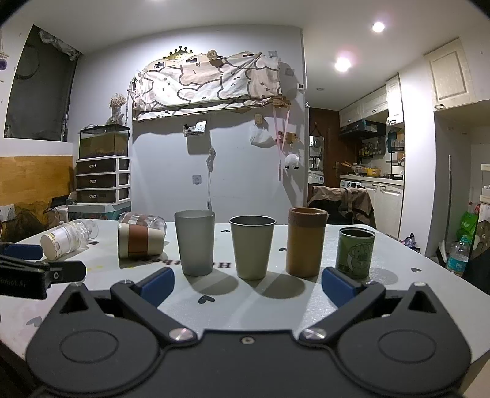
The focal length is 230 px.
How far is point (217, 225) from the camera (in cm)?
75.8
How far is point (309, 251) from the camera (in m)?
0.388
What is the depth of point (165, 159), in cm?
132.6
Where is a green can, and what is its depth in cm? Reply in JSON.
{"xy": [356, 242], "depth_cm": 36.9}
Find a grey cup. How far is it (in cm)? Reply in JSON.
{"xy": [194, 226], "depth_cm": 37.6}
